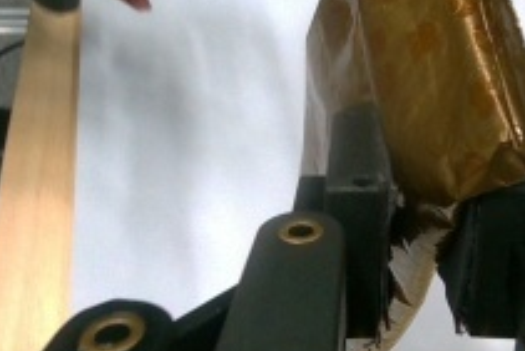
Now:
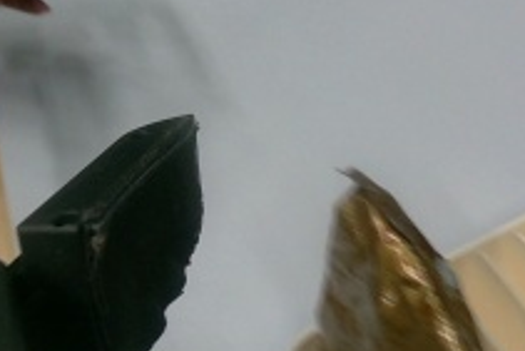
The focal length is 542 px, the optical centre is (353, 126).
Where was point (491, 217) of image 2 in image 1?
hidden
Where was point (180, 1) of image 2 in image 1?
[271, 26]
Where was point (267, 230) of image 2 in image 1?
hidden
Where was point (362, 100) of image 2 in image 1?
hidden
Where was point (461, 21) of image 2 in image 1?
out of view
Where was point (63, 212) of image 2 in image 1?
on the gripper
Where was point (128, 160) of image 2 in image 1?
on the gripper
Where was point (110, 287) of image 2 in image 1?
on the gripper
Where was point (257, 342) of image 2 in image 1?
out of view
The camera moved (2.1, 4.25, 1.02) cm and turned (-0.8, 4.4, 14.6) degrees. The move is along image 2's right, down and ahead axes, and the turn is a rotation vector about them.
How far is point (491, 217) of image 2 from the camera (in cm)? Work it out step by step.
Match in image 1: hidden, so can't triangulate
Estimated depth ~ 36.4 cm
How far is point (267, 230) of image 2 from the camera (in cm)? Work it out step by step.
Match in image 1: hidden, so can't triangulate
Estimated depth ~ 35.1 cm
